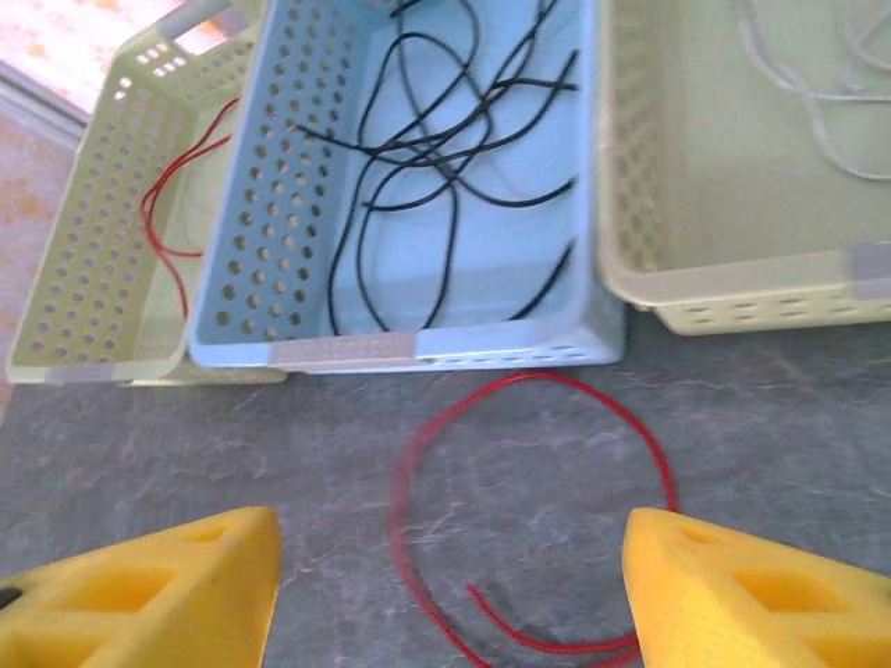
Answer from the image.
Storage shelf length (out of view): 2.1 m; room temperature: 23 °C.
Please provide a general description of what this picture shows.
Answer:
Two yellow gripper fingers are positioned above a dark grey surface on which a red cord lies, with plastic baskets holding red, black and white cords behind it.
left or right of the gripper, the light blue perforated plastic basket @ (277, 209)?
Answer:
Left
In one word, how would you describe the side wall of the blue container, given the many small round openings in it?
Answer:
Perforated
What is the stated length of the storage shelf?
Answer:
2.1 m
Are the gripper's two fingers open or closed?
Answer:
Open, spread apart
